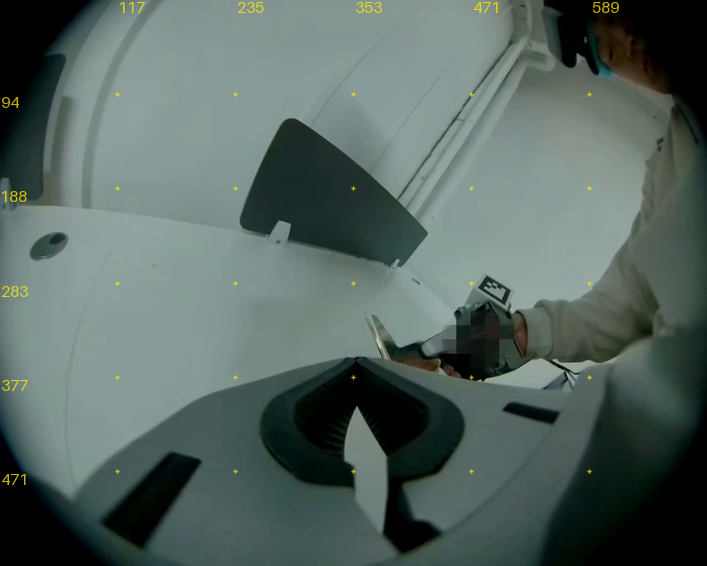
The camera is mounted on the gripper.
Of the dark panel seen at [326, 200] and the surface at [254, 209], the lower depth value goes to the surface at [254, 209].
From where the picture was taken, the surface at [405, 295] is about 25.1 inches away.
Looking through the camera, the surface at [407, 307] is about 21.8 inches away.
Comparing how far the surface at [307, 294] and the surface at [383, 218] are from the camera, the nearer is the surface at [307, 294].
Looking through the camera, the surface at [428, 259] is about 36.9 inches away.
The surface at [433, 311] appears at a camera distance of 26.9 inches.
